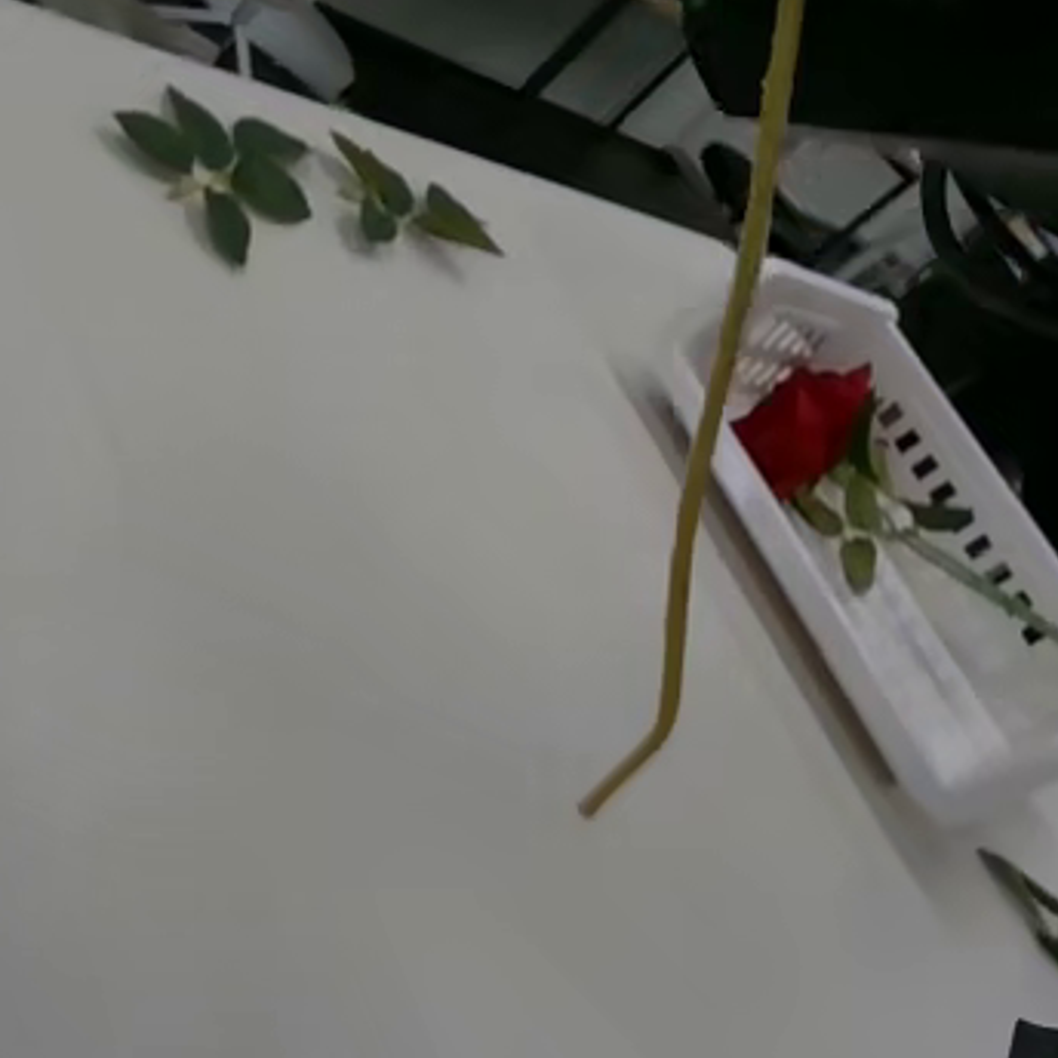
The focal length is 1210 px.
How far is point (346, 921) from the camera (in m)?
0.394
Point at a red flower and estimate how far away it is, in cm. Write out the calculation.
Pixel: (801, 432)
Opposite edges: (782, 386), (845, 457)
Apparent size = sqrt((845 - 782)^2 + (457 - 386)^2) = 95 px
True size: about 6.6 cm
Depth = focal length * true size / apparent size = 1210 * 6.6 / 95 = 84.1 cm
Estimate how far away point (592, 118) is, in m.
3.765
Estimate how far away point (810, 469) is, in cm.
80.9
